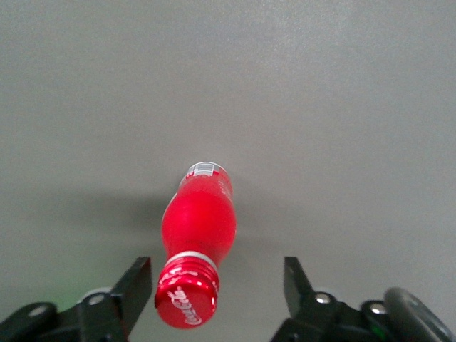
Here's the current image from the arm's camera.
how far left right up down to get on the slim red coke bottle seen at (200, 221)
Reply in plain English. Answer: Along its own axes, the gripper should go toward the slim red coke bottle seen at (200, 221) by 0.8 centimeters left and 2.5 centimeters up.
